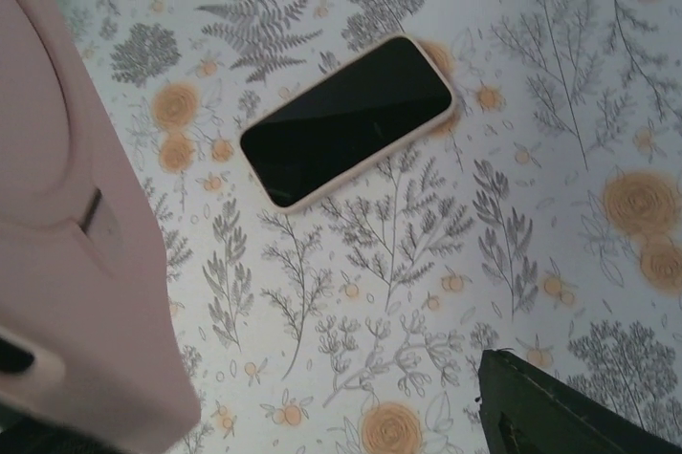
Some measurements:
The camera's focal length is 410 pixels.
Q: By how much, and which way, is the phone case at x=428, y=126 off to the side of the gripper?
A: 7.4 centimeters right
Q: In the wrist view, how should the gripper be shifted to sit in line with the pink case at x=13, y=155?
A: 5.2 centimeters left; 5.4 centimeters up
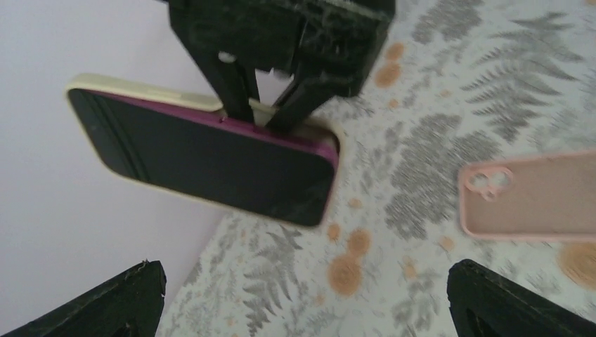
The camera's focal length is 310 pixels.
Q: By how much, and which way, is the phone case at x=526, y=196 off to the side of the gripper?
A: 20.3 centimeters right
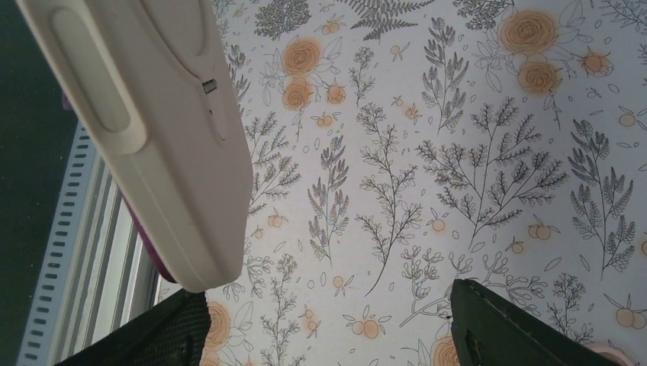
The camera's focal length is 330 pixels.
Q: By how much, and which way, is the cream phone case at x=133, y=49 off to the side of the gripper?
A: 3.4 centimeters left
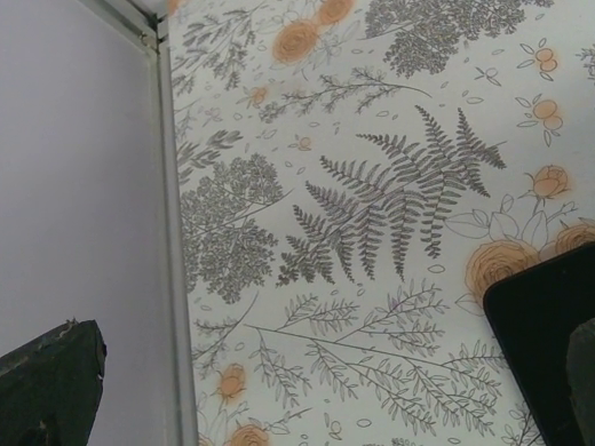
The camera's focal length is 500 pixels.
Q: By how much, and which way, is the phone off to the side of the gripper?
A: 12.0 centimeters right
